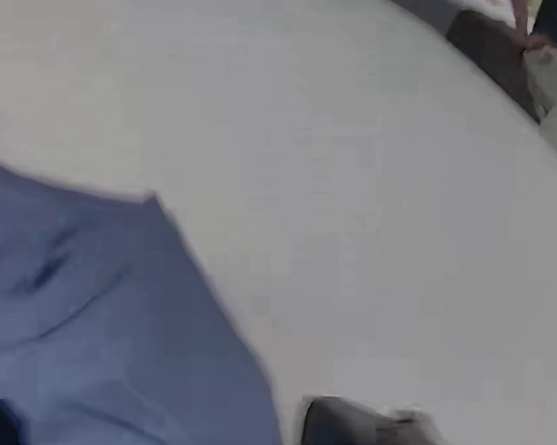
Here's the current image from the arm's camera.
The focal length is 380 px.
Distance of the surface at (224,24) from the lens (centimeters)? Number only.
32.1
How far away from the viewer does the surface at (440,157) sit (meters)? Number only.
0.264
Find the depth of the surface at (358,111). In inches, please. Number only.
10.5
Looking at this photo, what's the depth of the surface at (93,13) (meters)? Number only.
0.286
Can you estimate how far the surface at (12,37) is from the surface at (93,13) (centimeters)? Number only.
8.5
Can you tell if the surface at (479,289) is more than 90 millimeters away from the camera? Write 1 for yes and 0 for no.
1
